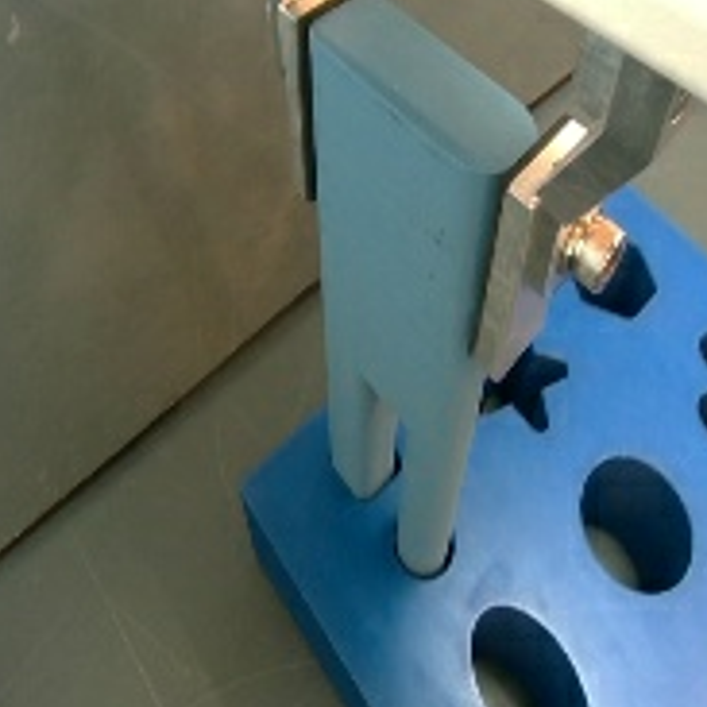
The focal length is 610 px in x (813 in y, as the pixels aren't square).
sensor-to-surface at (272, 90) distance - 32 cm
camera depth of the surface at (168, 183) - 30 cm
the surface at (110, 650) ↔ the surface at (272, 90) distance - 22 cm
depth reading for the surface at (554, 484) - 24 cm
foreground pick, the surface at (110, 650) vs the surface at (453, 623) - the surface at (453, 623)
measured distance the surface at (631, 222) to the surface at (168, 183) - 23 cm
